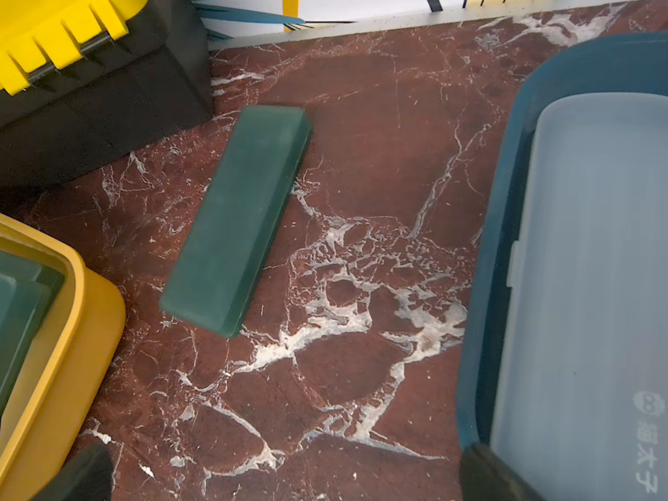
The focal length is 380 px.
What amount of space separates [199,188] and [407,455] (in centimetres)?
28.1

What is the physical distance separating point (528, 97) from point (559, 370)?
0.459 feet

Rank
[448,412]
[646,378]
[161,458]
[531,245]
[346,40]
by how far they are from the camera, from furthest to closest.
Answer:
[346,40] → [161,458] → [448,412] → [531,245] → [646,378]

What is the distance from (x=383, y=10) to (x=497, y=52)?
134mm

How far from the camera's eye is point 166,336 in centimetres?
31.4

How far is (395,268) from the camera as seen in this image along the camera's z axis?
0.290 m

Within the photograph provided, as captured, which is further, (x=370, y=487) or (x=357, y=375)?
(x=357, y=375)

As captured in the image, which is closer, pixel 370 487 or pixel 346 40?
pixel 370 487

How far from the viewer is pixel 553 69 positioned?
0.777 ft

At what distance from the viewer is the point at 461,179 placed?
30.4 centimetres

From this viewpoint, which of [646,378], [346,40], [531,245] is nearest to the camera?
[646,378]

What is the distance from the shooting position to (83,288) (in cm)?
26.2

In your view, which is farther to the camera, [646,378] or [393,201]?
[393,201]

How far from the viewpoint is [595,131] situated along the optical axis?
0.241 m

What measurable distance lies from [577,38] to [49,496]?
1.340 ft

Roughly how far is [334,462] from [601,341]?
0.163m

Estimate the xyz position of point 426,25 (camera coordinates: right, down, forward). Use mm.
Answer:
(84, -199, 372)

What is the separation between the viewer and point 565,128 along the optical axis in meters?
0.245

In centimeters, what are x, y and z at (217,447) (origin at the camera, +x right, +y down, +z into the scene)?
(-8.7, 13.5, 27.0)

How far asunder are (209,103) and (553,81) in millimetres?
302

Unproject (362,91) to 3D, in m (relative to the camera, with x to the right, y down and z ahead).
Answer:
(0.024, -0.138, 0.359)

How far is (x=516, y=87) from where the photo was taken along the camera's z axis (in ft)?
1.058

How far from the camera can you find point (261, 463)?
26.0cm
